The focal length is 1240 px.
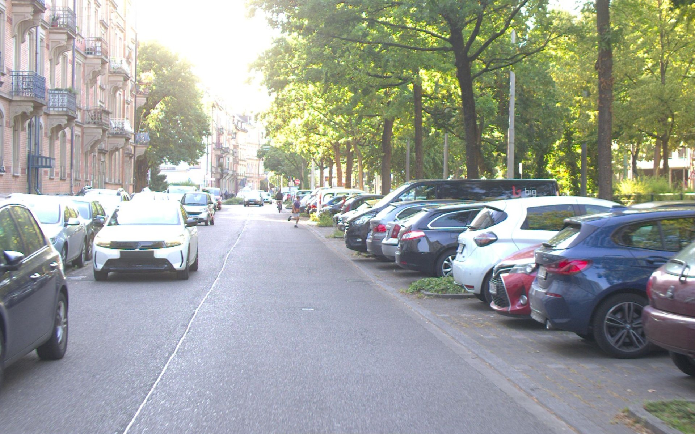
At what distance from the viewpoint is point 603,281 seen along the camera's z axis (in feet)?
38.9

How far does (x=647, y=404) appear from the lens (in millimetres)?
9492

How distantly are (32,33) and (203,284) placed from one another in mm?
29623

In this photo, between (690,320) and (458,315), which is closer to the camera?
(690,320)

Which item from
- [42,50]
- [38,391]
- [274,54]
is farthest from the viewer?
[274,54]

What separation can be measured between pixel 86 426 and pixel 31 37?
4230 cm

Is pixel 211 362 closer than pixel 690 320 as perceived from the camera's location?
No

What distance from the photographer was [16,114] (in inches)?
1789

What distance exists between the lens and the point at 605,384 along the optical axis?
1045cm

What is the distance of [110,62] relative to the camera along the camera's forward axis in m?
65.4

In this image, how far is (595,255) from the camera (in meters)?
12.0

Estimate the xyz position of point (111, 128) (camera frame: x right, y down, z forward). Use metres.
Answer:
(-12.31, -4.38, 65.39)

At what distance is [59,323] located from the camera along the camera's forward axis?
10.7 meters

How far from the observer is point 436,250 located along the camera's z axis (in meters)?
21.8

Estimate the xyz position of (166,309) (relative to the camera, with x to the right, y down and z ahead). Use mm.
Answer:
(-2425, 1304, 16862)

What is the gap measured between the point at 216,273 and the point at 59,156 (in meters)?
31.6

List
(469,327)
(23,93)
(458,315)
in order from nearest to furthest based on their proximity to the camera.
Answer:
(469,327), (458,315), (23,93)

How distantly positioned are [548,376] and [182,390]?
3.34 meters

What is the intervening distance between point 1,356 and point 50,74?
132 feet

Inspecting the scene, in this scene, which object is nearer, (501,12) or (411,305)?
(411,305)

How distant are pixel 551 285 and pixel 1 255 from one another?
5594mm

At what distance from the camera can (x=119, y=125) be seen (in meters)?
67.5

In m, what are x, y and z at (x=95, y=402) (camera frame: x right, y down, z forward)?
(-1.82, 1.38, 9.07)
